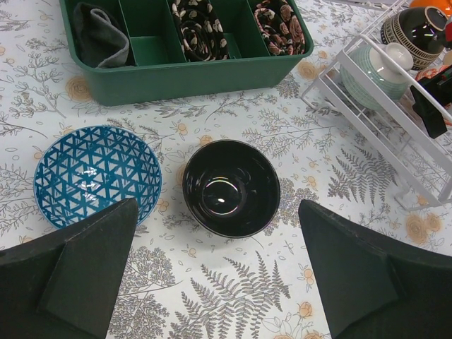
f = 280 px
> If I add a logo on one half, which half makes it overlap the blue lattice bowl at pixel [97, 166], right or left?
Left.
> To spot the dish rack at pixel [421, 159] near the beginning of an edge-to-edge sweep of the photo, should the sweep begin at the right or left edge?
Right.
